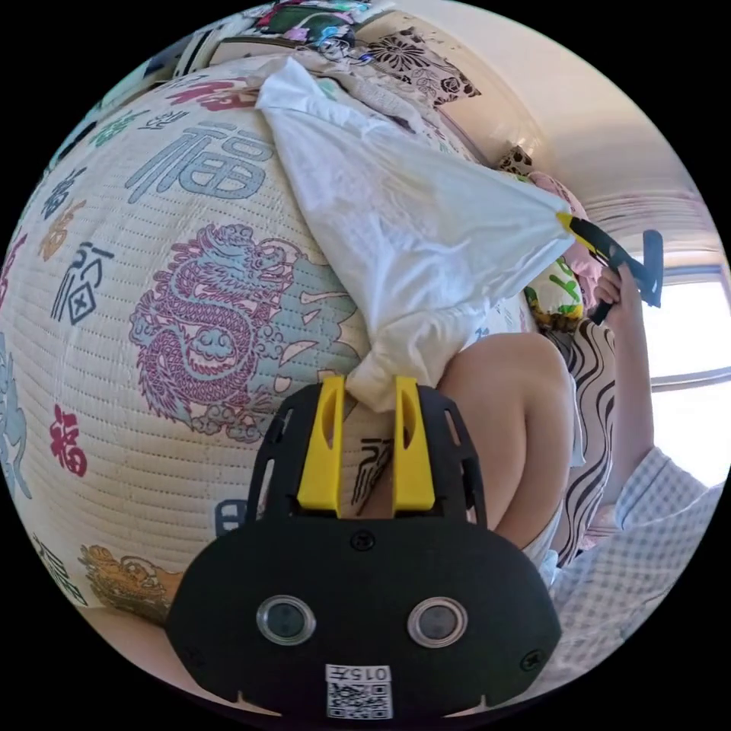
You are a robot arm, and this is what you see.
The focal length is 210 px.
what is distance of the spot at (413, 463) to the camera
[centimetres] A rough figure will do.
The spot at (413, 463) sits about 7 cm away.

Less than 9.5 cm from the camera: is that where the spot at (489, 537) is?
Yes

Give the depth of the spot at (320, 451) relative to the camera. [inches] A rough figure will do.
The camera is 3 in from the spot at (320, 451).

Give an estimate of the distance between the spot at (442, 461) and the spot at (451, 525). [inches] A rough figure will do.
approx 1 in

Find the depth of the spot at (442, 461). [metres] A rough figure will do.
Close to 0.07 m.

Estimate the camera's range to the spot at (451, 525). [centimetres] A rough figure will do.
Roughly 5 cm.

